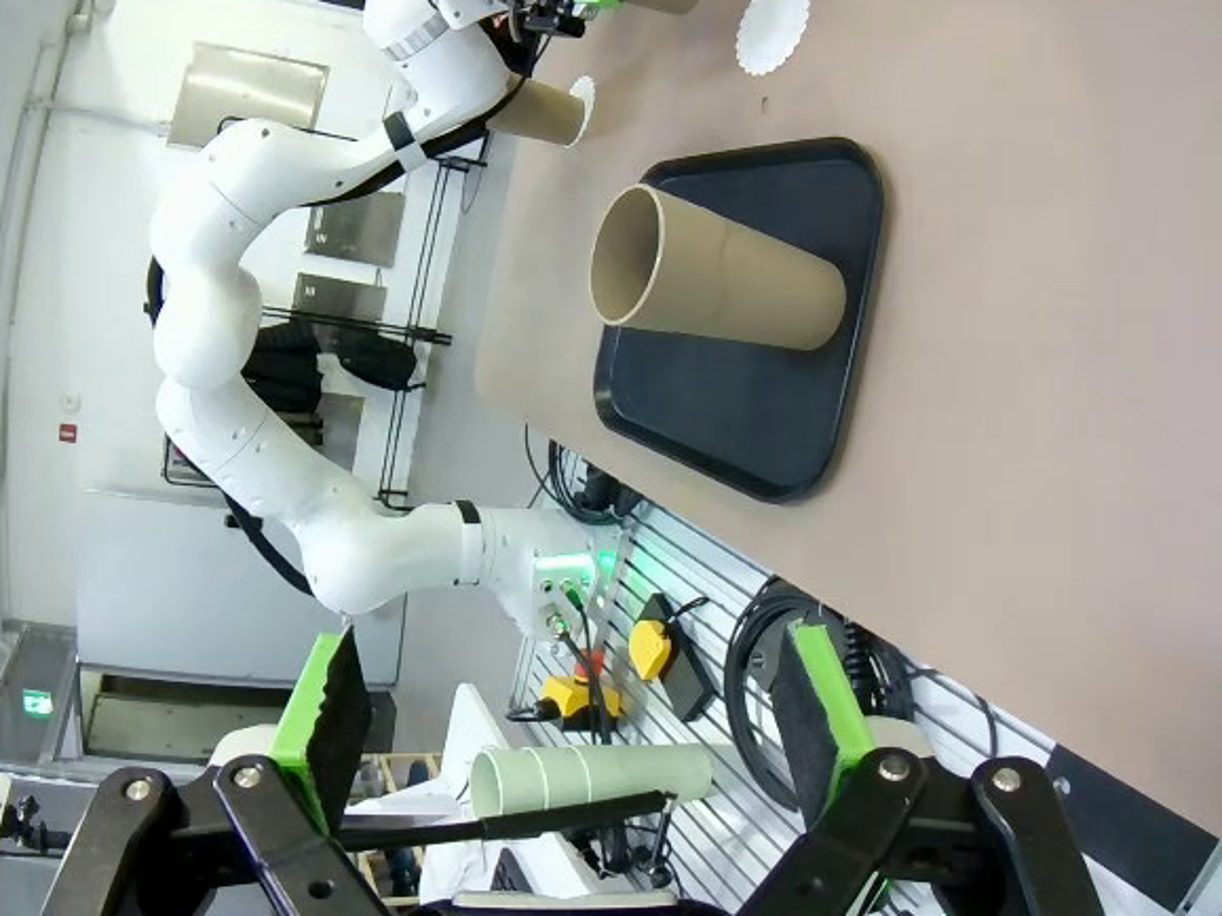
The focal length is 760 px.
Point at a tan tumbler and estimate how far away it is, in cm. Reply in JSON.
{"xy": [676, 266], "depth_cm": 41.4}
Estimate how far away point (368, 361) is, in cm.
403.6
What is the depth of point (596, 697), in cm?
92.1
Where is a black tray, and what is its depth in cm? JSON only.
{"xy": [750, 414], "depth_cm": 56.9}
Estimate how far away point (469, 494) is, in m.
3.529
